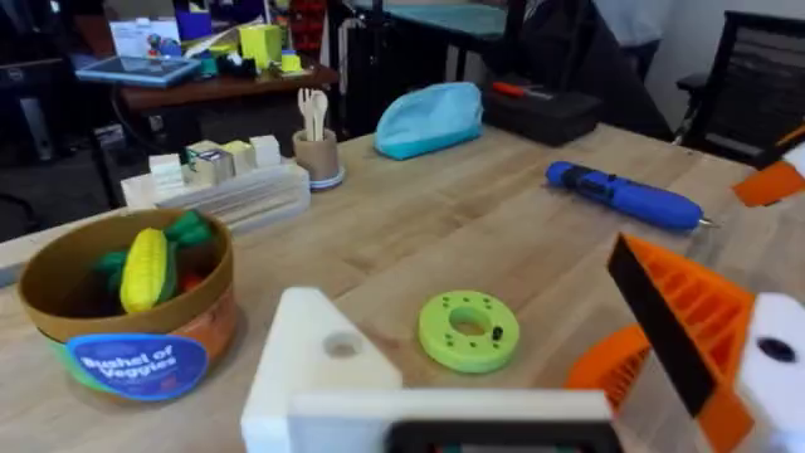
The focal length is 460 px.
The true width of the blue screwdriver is 4.3 centimeters.
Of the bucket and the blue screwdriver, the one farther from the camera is the blue screwdriver.
